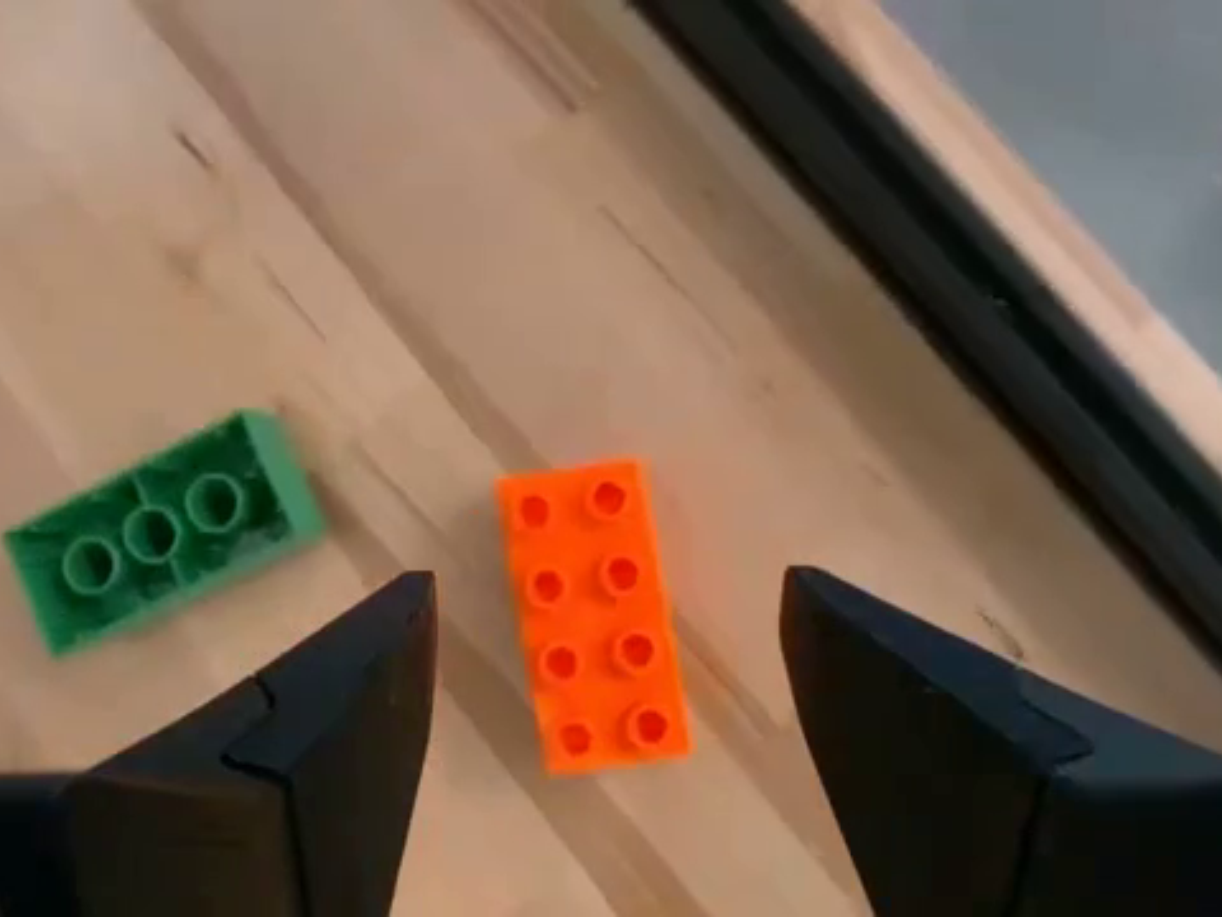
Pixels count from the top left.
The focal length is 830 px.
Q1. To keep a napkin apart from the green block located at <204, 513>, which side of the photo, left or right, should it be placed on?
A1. right

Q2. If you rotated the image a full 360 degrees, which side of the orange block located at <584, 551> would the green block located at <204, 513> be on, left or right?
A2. left

